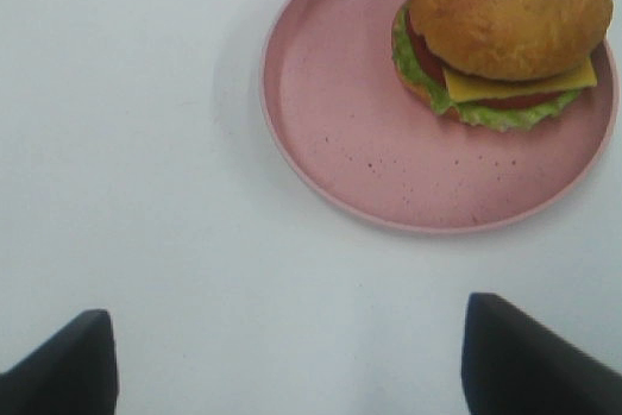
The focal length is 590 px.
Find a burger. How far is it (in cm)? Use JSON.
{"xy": [501, 23], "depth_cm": 30.1}
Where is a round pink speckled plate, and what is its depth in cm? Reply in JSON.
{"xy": [403, 168], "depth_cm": 36.8}
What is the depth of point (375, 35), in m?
0.407
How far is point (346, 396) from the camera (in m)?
0.317
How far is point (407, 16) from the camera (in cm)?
36.3
